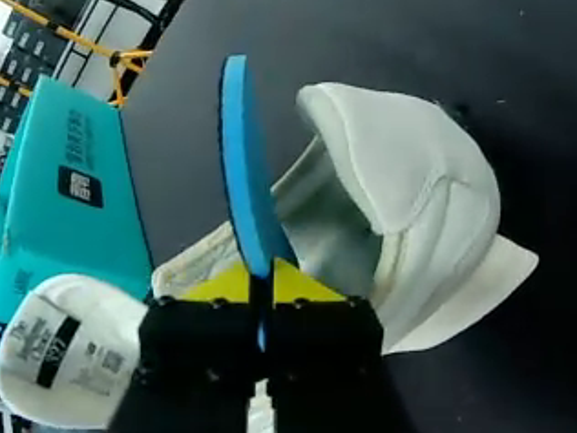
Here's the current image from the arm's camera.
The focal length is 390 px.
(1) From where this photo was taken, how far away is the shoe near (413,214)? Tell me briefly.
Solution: 10.3cm from the camera.
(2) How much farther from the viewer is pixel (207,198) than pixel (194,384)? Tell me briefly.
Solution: About 26.9cm.
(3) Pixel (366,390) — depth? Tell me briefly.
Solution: About 7.7cm.
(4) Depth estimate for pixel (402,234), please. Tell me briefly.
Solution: 10.4cm from the camera.
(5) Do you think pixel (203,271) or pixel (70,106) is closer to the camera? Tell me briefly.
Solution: Pixel (203,271), I think.
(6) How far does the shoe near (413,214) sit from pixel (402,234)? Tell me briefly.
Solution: Roughly 0.6cm in a straight line.
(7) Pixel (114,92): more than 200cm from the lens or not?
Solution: yes
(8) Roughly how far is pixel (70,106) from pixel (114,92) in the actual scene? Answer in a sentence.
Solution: They're about 282.9cm apart.
